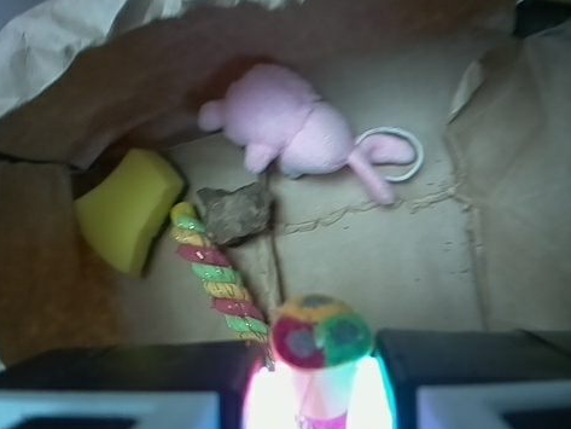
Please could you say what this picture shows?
It shows several small items, including a soft toy and a twisted striped stick, lying in a brown paper container, with a gripper around a multicoloured object in front.

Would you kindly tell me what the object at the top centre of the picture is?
It is a pink plush toy.

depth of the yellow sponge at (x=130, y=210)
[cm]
Roughly 19.8 cm from the viewpoint.

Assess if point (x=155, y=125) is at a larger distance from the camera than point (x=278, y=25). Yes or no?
yes

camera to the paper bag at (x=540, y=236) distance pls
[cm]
Depth: 19.2 cm.

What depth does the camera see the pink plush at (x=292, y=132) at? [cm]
It's about 18.4 cm away.

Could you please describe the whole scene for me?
The camera looks down into what appears to be a brown paper bag, where a pink plush toy with a ring, a yellow sponge-like block, a rough grey-brown lump and a twisted striped stick are lying. At the bottom of the picture, dark gripper jaws are on either side of a colourful rounded object, with a bright pink and white glow below it.

